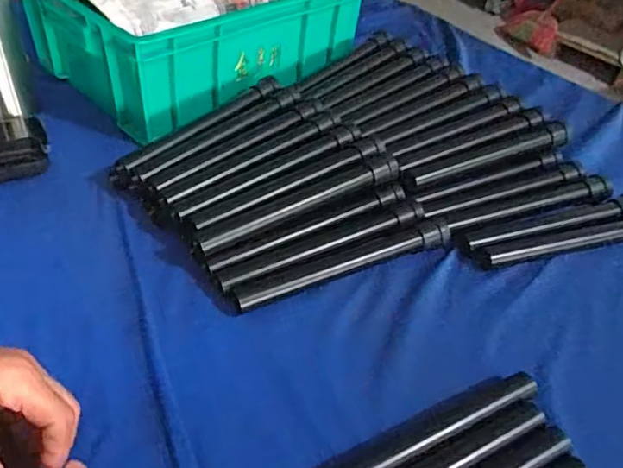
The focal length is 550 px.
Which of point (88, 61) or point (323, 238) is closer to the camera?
point (323, 238)

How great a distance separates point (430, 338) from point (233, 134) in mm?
328

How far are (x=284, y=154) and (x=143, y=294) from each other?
22.5 cm

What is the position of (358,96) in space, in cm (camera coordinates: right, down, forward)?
(6.4, -18.8, 75.0)

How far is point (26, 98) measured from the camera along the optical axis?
752 millimetres

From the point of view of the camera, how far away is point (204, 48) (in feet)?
2.195

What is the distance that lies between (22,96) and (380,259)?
542 millimetres

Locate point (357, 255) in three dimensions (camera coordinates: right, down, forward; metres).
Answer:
(0.048, 0.022, 0.569)

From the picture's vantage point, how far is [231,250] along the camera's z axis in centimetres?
54.9

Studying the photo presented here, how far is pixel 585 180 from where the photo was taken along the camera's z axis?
68.6 centimetres

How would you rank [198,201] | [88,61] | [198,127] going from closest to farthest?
[198,201] < [198,127] < [88,61]

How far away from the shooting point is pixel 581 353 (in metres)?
0.523

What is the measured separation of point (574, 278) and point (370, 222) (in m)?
0.224

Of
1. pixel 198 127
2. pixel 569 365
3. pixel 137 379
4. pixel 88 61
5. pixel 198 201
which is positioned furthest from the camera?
pixel 88 61

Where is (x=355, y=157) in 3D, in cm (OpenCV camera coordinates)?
(5.1, -8.8, 63.5)

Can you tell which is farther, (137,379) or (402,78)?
(402,78)

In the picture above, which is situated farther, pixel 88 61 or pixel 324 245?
pixel 88 61

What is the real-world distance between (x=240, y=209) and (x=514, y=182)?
34.5 centimetres

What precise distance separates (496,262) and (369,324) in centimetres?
16.8

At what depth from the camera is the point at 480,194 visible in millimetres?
658

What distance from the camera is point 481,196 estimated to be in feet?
2.154

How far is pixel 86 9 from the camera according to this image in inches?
25.52

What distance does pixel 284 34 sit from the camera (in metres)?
0.759
